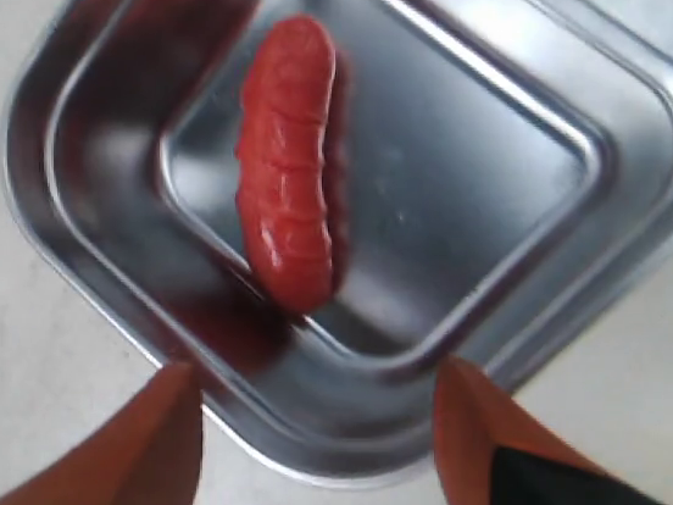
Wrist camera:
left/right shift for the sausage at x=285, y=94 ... left: 0.9 cm
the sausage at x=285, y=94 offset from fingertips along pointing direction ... 7.7 cm
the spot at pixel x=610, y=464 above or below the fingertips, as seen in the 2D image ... below
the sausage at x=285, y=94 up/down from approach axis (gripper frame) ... up: 5.2 cm
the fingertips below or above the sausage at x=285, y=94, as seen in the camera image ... below
